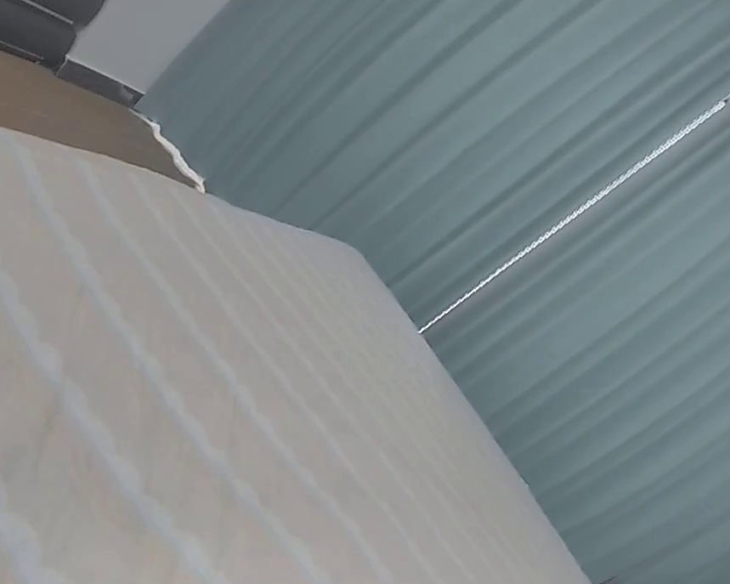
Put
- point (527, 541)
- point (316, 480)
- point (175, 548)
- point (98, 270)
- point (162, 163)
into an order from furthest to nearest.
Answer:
point (162, 163) → point (527, 541) → point (316, 480) → point (98, 270) → point (175, 548)

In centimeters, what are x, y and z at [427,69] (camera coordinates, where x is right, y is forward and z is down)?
(24.8, 169.8, -88.1)

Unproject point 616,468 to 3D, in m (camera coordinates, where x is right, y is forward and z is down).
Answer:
(0.976, 1.464, 0.630)

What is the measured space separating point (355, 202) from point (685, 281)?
125.8 cm

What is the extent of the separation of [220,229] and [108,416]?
40.1 cm

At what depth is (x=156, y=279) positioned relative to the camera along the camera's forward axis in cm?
38.4

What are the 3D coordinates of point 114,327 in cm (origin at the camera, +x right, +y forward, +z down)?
(-18.2, 29.3, 2.0)

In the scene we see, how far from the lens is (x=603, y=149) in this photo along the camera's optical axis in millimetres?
1513

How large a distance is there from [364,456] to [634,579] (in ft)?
5.905

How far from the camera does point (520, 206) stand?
159.1cm

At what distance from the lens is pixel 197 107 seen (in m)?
1.999

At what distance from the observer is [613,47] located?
1.490 meters

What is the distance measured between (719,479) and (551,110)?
154.3 centimetres

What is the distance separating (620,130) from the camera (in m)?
1.493

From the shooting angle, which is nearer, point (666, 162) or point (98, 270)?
point (98, 270)

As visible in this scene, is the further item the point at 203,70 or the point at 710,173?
the point at 203,70

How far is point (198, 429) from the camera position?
0.291 meters

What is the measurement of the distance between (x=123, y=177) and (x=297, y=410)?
32.6cm

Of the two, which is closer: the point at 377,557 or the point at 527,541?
the point at 377,557

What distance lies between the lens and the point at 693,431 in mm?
1389

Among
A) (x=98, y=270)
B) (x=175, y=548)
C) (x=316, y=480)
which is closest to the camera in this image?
(x=175, y=548)

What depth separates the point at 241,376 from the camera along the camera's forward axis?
387mm

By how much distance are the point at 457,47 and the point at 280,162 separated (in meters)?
0.849
